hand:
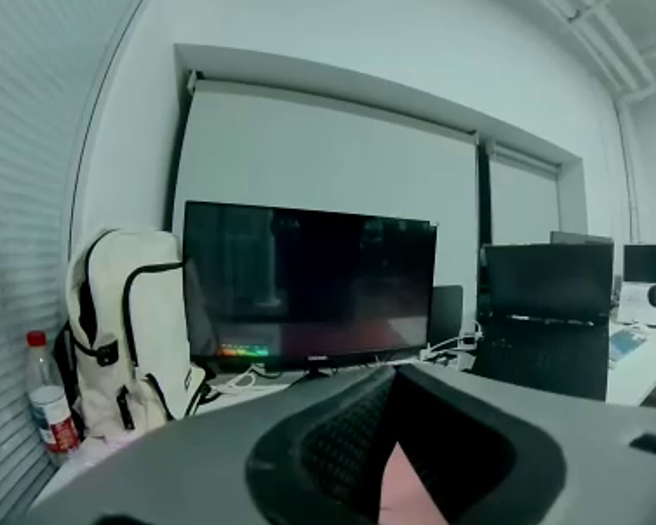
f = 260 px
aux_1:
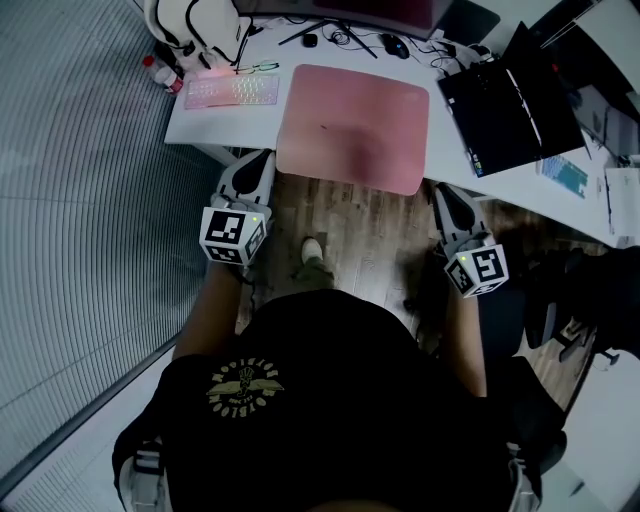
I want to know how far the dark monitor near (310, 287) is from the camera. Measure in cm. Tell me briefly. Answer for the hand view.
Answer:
About 62.8 cm.
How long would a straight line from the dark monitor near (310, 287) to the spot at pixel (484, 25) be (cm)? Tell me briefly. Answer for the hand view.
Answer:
Approximately 163.9 cm.
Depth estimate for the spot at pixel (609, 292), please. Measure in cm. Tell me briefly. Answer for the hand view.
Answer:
About 44.3 cm.
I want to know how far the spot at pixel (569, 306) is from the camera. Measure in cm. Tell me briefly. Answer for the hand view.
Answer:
Looks like 54.2 cm.
